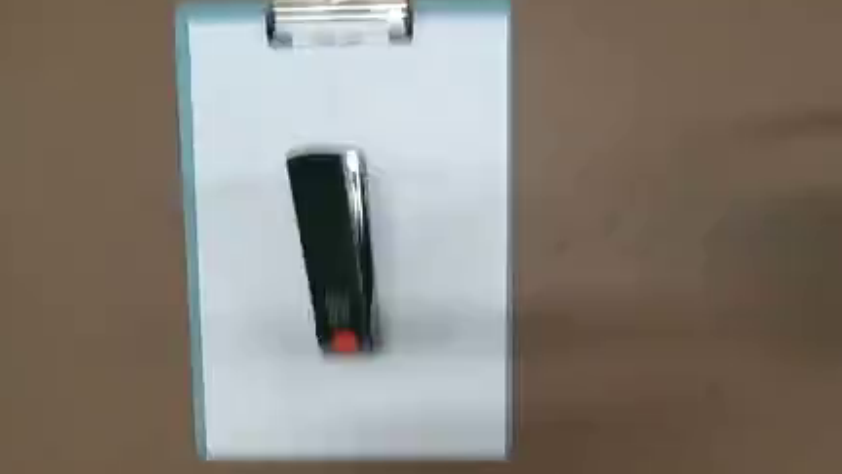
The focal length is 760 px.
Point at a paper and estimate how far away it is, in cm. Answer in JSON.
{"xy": [437, 227], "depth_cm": 50.5}
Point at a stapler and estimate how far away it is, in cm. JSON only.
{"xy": [330, 250], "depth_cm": 43.3}
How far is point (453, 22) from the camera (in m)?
0.486
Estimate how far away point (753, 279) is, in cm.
50.5
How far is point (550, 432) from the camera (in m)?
0.522
